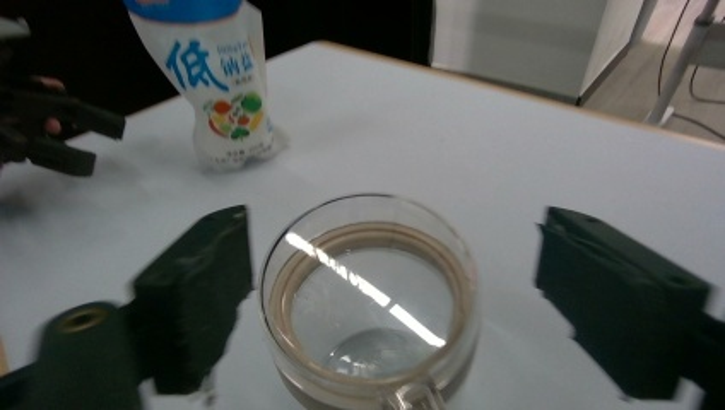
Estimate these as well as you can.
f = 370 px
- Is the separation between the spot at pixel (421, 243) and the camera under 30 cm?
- yes
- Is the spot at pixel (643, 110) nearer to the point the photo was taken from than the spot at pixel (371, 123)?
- no
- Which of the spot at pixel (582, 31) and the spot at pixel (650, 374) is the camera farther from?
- That would be the spot at pixel (582, 31).
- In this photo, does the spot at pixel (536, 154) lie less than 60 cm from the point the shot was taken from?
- yes
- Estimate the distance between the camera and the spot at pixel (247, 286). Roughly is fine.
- It's roughly 9 cm from the lens.
